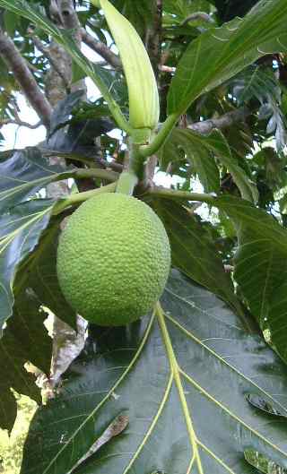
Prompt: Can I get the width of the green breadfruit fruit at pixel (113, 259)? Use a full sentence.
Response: The true width of the green breadfruit fruit at pixel (113, 259) is 135 mm.

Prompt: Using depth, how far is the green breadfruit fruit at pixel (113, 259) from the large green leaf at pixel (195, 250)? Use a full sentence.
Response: The green breadfruit fruit at pixel (113, 259) and the large green leaf at pixel (195, 250) sit about 311 mm from each other.

